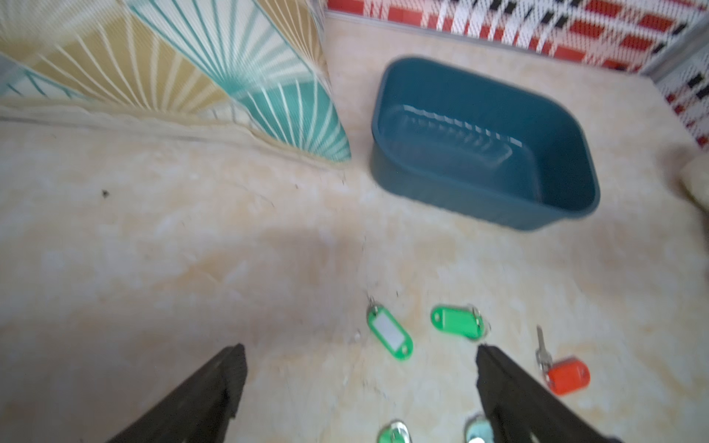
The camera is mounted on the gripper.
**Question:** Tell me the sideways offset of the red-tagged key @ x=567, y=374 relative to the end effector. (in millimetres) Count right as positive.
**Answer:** 198

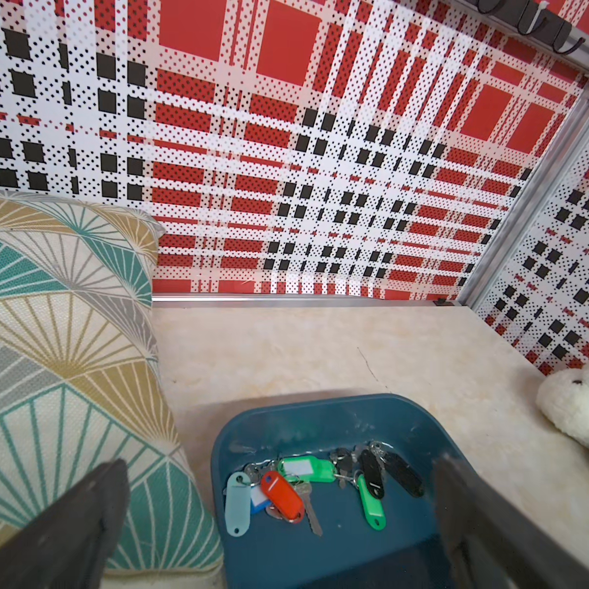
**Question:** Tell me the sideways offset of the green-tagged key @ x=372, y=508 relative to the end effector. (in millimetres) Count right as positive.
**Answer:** 94

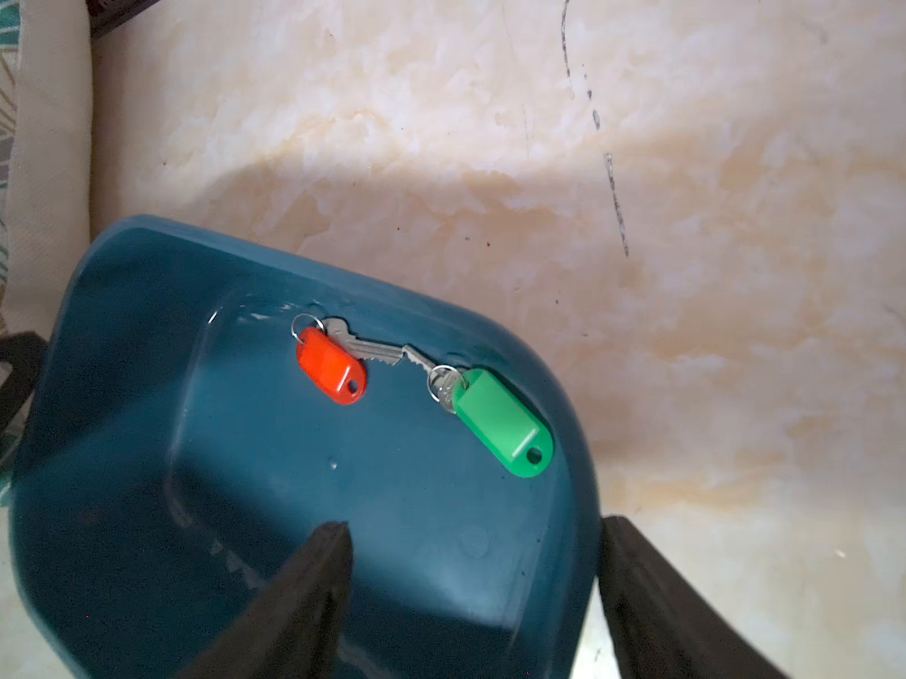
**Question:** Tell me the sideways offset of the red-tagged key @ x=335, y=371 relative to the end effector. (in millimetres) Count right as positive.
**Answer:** -67

